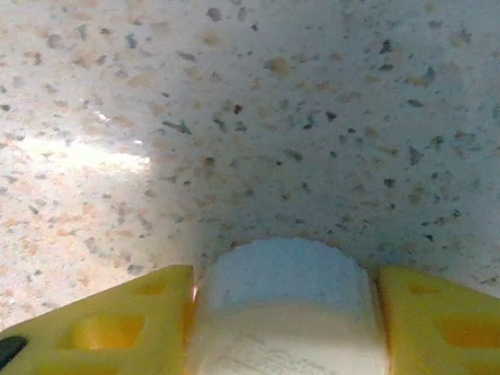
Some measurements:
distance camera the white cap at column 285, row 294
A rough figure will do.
8 cm.
